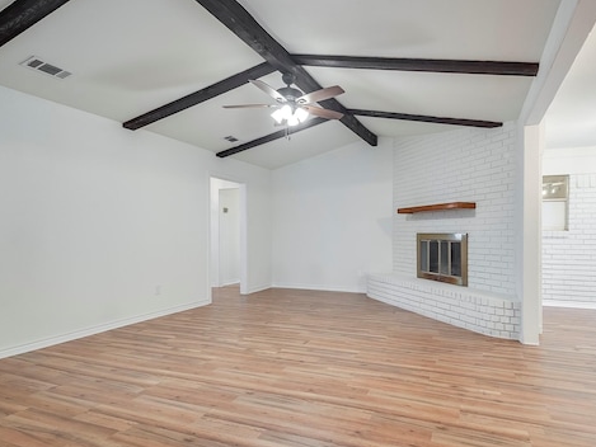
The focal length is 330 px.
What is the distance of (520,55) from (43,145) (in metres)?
4.76

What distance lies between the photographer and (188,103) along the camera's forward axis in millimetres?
4295

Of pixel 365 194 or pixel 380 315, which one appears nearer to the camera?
pixel 380 315

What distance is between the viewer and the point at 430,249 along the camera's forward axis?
5264 millimetres

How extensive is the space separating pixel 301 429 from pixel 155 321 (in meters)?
3.44

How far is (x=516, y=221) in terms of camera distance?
12.0 ft

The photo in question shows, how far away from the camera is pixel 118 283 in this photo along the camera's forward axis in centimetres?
458

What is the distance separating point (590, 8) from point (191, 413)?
332 centimetres

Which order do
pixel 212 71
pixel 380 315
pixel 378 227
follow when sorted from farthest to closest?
pixel 378 227, pixel 380 315, pixel 212 71

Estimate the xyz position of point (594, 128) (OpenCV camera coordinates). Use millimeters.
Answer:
(3946, -1262, 3939)

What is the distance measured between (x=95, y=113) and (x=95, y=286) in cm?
209

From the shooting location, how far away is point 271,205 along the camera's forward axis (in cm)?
770

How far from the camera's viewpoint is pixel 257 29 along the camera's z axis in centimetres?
298

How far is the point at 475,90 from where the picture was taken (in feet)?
11.0

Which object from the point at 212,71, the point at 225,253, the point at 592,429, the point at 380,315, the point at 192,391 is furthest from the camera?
the point at 225,253

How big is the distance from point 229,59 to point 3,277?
10.0 ft

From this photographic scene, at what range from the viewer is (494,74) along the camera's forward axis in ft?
9.14

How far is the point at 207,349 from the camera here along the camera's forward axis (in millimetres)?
3488

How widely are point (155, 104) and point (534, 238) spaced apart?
4667 millimetres

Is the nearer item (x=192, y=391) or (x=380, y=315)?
(x=192, y=391)

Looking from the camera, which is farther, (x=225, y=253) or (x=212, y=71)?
(x=225, y=253)

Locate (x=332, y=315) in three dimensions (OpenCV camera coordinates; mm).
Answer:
(530, 1359, 4722)

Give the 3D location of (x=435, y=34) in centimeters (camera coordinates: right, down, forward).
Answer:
(112, -151, 258)
